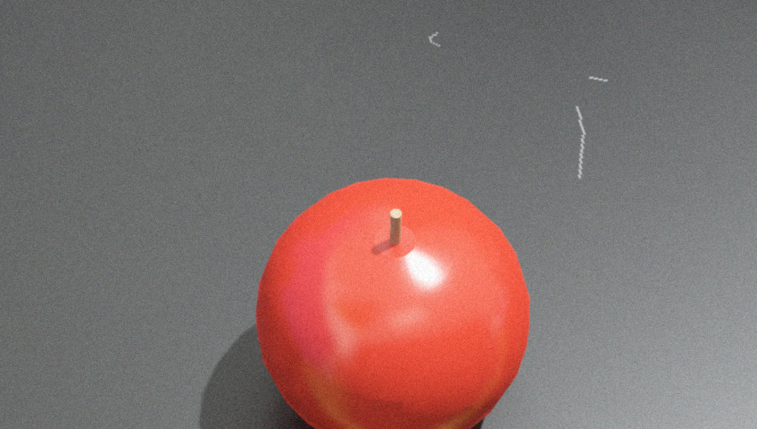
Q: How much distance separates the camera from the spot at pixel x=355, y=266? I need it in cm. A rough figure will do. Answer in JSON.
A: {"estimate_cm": 42}
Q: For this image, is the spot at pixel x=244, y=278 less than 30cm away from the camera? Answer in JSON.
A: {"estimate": false}
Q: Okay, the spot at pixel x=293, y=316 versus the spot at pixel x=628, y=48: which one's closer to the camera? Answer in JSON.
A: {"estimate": "spot at pixel x=293, y=316"}
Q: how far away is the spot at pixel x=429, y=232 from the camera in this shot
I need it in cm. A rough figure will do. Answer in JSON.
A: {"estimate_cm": 42}
